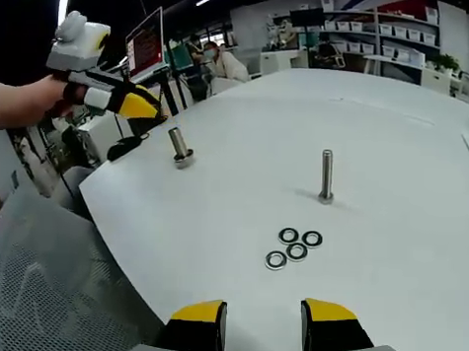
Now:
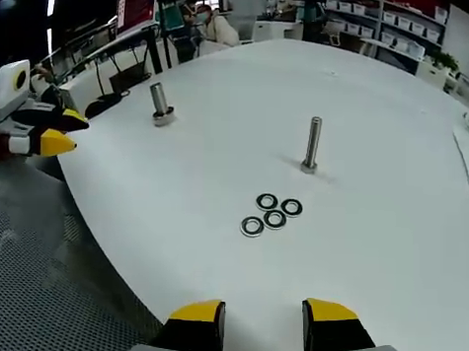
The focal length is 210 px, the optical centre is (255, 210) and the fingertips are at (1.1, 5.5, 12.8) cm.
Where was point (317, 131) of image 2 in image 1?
[329, 164]
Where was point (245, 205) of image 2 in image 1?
[267, 240]
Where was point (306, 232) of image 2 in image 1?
[328, 260]
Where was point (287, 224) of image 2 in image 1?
[309, 255]
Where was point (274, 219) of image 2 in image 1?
[296, 251]
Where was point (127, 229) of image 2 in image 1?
[155, 265]
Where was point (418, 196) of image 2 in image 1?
[434, 211]
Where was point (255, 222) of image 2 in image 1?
[279, 256]
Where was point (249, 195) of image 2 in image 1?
[270, 231]
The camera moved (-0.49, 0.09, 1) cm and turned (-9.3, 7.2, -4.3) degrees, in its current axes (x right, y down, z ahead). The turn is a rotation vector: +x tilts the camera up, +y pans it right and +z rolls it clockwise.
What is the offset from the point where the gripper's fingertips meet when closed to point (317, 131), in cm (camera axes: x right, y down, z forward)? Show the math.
In image 1: (329, 164)
Lens distortion: small
With the camera's turn undone = (329, 164) rotated by (9.3, -7.2, 4.3) degrees = (308, 134)
Disparity in x = 308 - 317 = -9 px, too small to triangulate
Depth by eye ~ 17.6 cm
Right of the camera ~ 5.7 cm
Down from the camera ~ -7.2 cm
From the fingertips = (right, down, depth) - fingertips = (5.7, -7.2, 17.6) - (1.1, 5.5, 12.8) = (4.6, -12.7, 4.8) cm
Is that point where the fingertips would close? no
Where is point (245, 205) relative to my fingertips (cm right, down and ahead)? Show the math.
In image 1: (267, 240)
Lens distortion: small
With the camera's turn undone = (267, 240) rotated by (9.3, -7.2, 4.3) degrees = (240, 206)
Disparity in x = 240 - 245 = -5 px, too small to triangulate
Depth by eye ~ 19.1 cm
Right of the camera = (x - centre x) * depth / focal length = (245 - 255) * 19.1 / 210 = -0.9 cm
Down from the camera = (y - centre y) * depth / focal length = (205 - 210) * 19.1 / 210 = -0.5 cm
From the fingertips = (right, down, depth) - fingertips = (-0.9, -0.5, 19.1) - (1.1, 5.5, 12.8) = (-2.0, -6.0, 6.3) cm
Is that point where the fingertips would close? no
